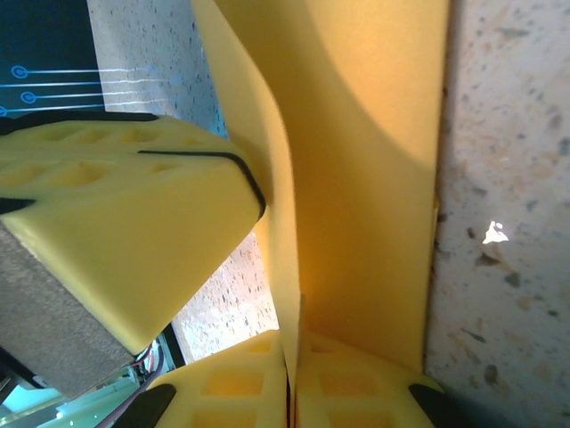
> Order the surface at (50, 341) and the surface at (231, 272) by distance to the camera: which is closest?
The surface at (50, 341)
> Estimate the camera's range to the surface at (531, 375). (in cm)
4.8 centimetres
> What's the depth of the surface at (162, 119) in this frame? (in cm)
9.0 centimetres
